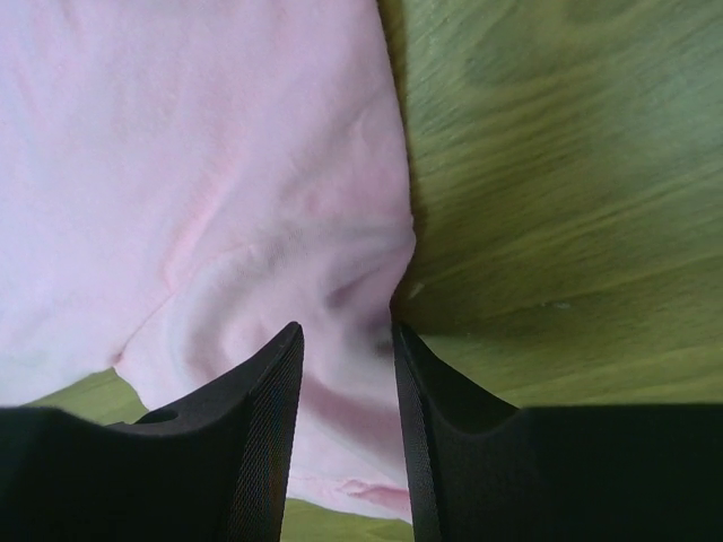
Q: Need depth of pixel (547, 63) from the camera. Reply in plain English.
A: From where the picture was taken, pixel (547, 63) is about 9.5 cm away.
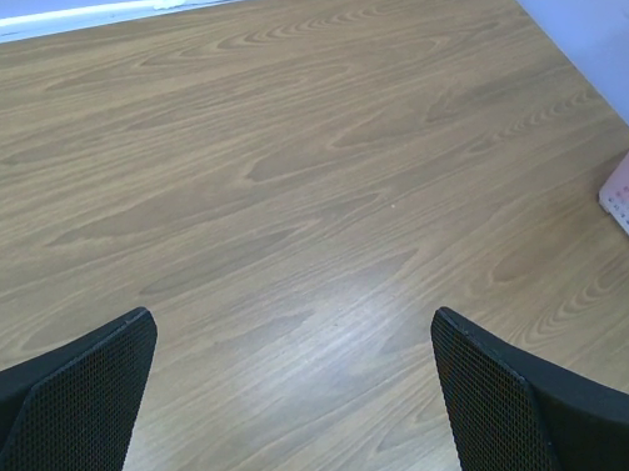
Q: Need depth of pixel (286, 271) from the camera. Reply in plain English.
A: From where the picture was taken, pixel (286, 271) is about 45.5 cm away.
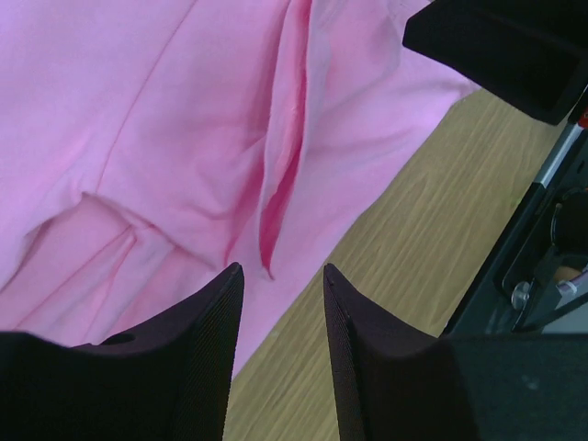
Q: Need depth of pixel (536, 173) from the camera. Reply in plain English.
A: From where the picture was taken, pixel (536, 173) is about 34.1 cm away.
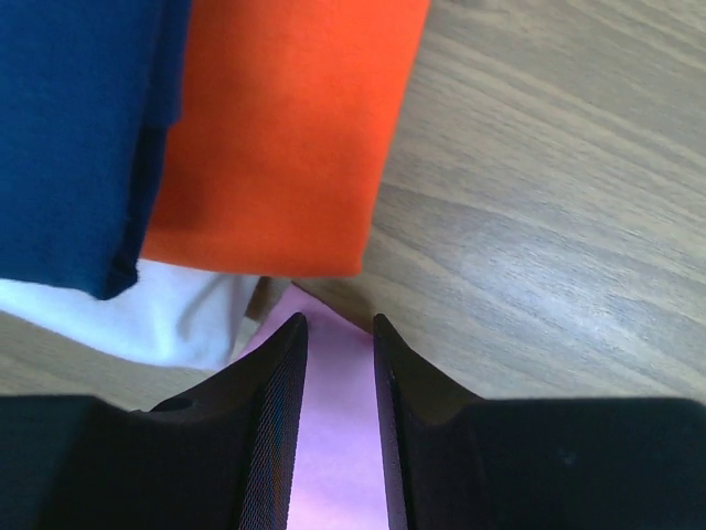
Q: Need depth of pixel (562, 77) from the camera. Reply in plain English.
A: From where the picture was taken, pixel (562, 77) is about 14.0 cm away.
